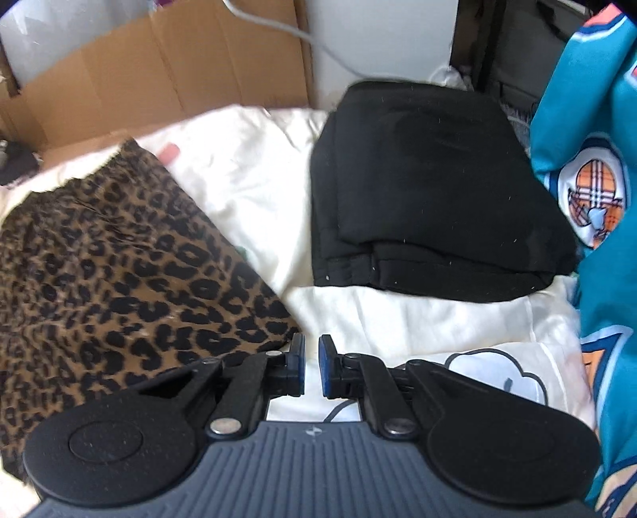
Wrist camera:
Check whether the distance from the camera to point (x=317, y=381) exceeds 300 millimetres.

Nope.

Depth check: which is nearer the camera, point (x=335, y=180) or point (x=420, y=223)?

point (x=420, y=223)

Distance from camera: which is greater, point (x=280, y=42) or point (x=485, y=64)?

point (x=485, y=64)

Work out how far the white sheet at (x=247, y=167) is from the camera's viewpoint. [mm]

316

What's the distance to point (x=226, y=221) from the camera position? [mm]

275

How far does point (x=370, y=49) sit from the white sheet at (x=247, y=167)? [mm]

235

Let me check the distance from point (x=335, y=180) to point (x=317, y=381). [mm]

178

